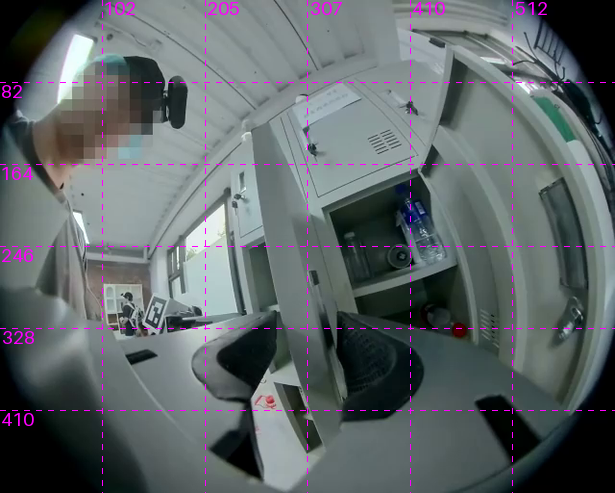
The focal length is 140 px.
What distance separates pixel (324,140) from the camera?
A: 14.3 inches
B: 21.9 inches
A
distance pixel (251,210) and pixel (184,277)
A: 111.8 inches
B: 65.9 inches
A
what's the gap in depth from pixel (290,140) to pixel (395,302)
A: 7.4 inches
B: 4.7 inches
B
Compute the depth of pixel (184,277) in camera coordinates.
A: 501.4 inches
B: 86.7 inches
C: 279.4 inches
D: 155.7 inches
B
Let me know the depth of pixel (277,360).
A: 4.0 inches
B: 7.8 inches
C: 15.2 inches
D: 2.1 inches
C
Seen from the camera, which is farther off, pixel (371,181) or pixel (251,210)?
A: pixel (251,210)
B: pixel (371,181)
A
